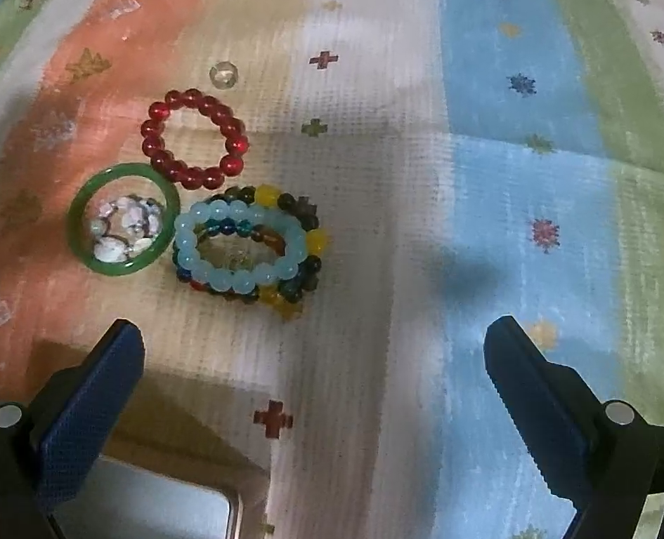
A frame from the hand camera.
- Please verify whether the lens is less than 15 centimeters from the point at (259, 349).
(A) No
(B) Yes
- A
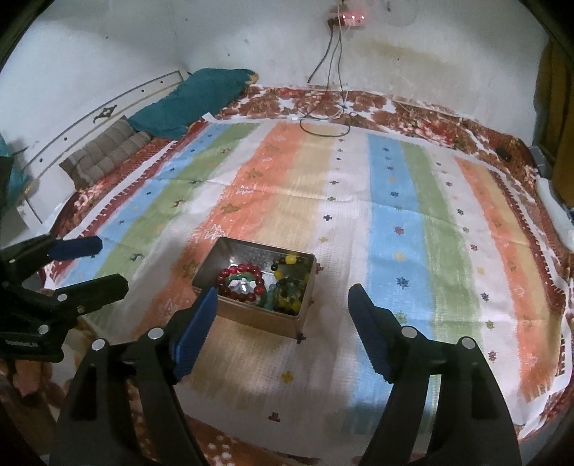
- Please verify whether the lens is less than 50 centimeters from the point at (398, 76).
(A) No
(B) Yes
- A
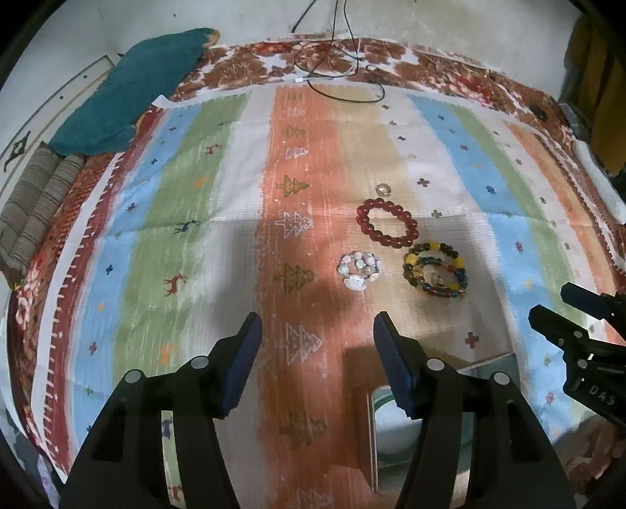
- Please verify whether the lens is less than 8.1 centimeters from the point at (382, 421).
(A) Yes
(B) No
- B
